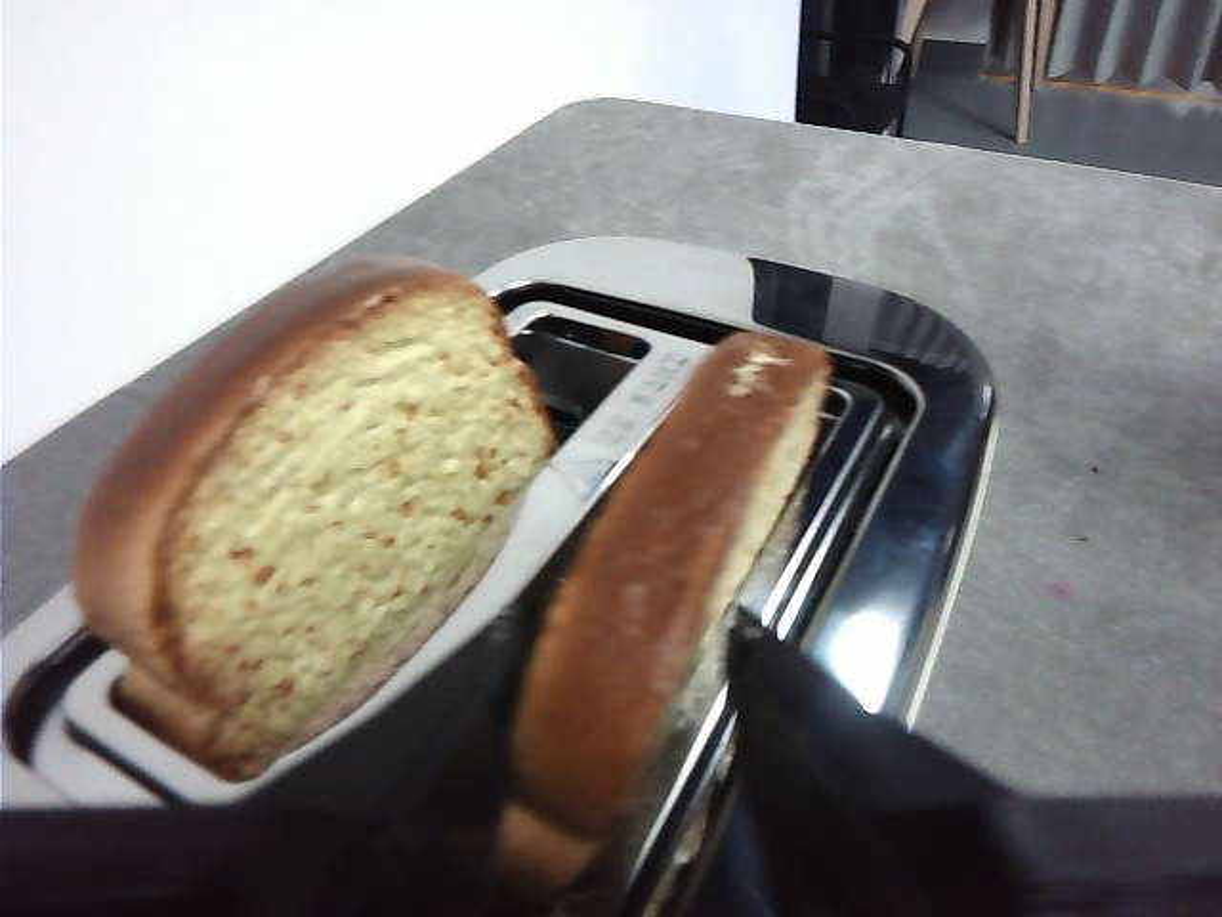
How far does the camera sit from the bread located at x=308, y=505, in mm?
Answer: 157 mm
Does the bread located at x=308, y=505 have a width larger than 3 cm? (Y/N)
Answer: Y
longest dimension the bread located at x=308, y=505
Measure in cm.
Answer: 10.5 cm
